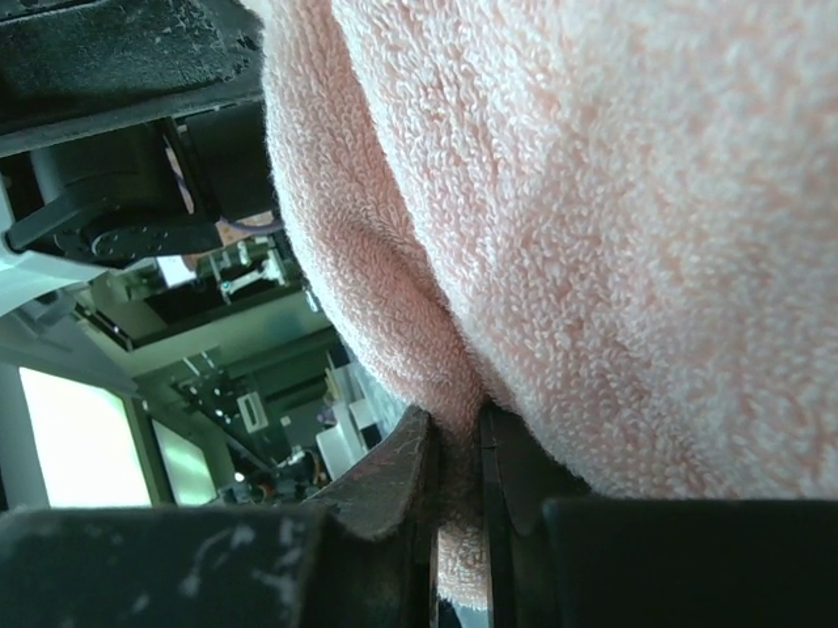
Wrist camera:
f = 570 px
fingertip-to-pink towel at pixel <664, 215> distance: 8.7 cm
